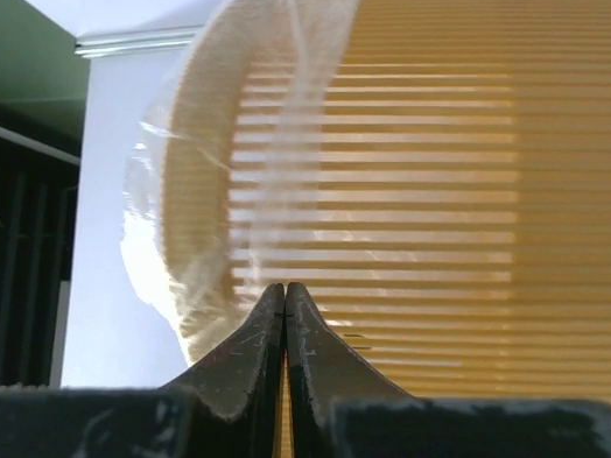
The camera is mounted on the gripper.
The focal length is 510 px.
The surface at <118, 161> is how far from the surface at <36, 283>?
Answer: About 167.4 centimetres
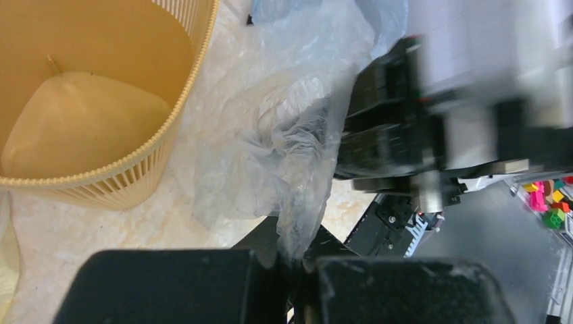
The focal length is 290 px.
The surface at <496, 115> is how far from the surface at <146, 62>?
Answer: About 44.3 centimetres
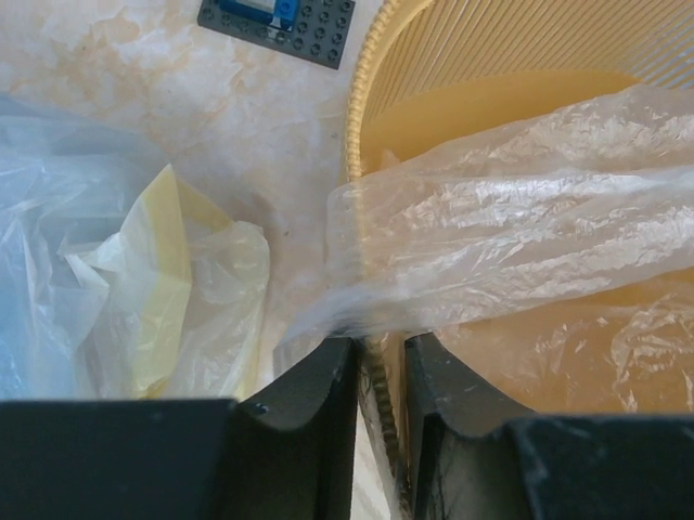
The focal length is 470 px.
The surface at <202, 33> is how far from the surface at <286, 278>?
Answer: About 23.0 centimetres
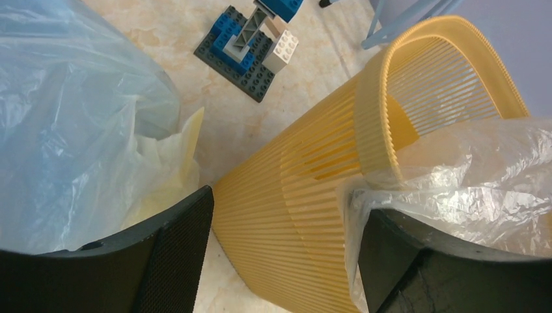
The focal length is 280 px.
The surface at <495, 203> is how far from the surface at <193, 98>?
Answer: About 37.3 centimetres
